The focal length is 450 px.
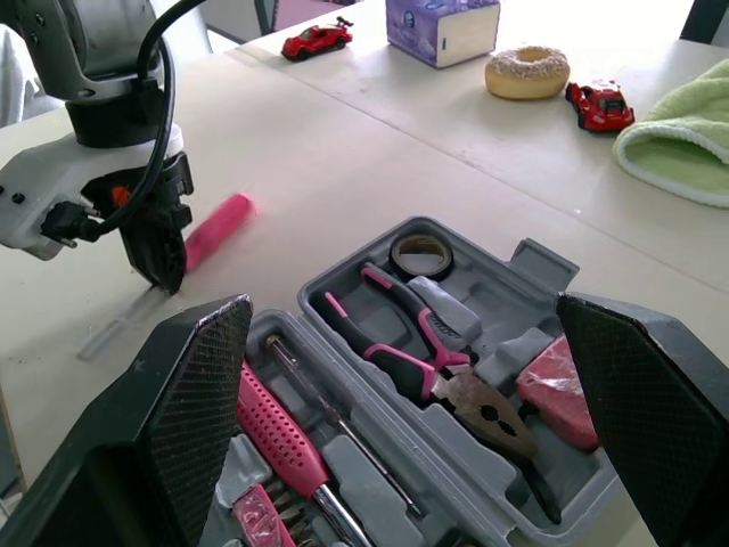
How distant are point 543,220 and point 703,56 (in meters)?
0.36

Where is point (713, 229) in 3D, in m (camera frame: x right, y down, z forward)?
(0.254, -0.035, 0.321)

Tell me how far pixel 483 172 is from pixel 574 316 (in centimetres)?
32.1

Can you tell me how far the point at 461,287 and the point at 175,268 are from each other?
0.646 feet

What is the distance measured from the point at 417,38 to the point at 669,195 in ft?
1.15

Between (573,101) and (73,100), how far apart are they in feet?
1.43

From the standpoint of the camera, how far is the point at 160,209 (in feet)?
0.90

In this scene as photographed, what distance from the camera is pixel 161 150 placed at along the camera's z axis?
23.2cm

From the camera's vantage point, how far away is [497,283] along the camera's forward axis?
0.29 m

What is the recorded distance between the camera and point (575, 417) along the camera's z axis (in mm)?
214

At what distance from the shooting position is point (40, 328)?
323 mm

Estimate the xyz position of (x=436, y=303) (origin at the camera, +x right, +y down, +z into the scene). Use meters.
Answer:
(0.046, 0.016, 0.280)

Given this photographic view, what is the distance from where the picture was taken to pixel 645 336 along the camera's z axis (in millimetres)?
70

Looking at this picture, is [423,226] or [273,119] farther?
[273,119]

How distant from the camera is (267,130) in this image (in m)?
0.48

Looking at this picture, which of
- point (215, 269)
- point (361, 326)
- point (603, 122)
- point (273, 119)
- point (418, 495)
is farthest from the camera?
point (273, 119)

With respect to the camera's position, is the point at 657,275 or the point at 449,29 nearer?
the point at 657,275

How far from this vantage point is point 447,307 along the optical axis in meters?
0.28

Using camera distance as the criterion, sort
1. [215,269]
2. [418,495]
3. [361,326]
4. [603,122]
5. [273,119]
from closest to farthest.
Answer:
[418,495] → [361,326] → [215,269] → [603,122] → [273,119]

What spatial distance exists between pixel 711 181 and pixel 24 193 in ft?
1.53

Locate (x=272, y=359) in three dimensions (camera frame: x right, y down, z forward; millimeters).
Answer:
(-53, 49, 269)

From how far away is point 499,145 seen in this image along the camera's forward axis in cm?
42.1

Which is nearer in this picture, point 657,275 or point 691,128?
point 657,275
